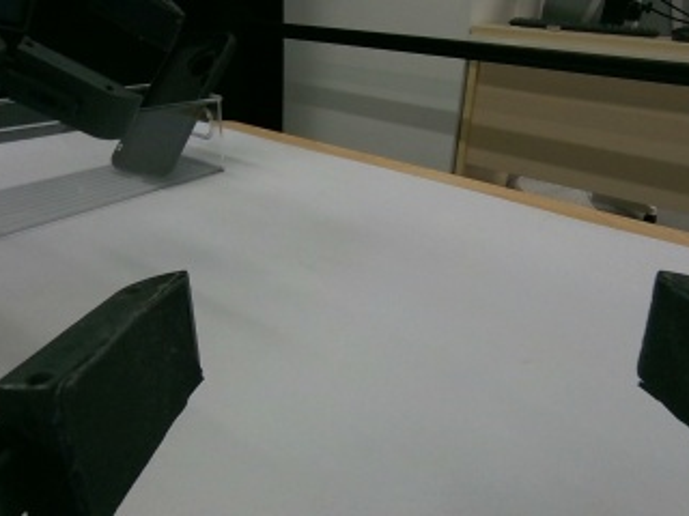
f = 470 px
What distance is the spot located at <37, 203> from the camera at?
approximately 39.2 cm
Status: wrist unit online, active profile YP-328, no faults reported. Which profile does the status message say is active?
YP-328
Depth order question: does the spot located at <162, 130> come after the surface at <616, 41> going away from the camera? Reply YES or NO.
NO
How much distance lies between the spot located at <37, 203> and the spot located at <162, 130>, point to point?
approximately 11.4 cm
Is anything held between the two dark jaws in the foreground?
No, there is nothing between the jaws in the foreground.
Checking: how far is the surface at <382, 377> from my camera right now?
approximately 22.8 cm
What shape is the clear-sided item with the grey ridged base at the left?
Rectangular
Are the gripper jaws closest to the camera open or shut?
Open
